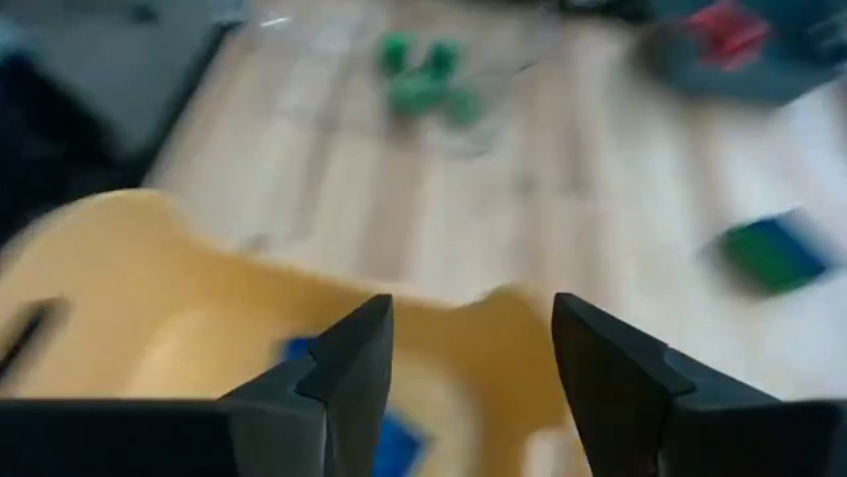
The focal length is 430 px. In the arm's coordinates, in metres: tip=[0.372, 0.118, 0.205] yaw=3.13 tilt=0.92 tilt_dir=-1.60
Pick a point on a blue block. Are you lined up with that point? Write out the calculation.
Blue block: pixel (401, 441)
Where the gripper would land if lowered straight down: (436, 434)
Offset right in the image ≈ -0.023 m
Offset up in the image ≈ -0.006 m
Image right, in the arm's axes = (cos(yaw), sin(yaw)) = (cos(3.13), sin(3.13)) = (-1.000, 0.012)
Image up, in the arm's axes = (-sin(yaw), cos(yaw)) = (-0.012, -1.000)
Move = offset right × image right + offset up × image up = -0.023 × (-1.000, 0.012) + (-0.006) × (-0.012, -1.000) = (0.023, 0.006) m
Goal = tip + move = (0.372, 0.118) + (0.023, 0.006) = (0.395, 0.124) m
Length of the move = √(0.023² + 0.006²) = 0.024 m
Lined up (within 0.02 m)? 0.024 ≥ 0.02, so no
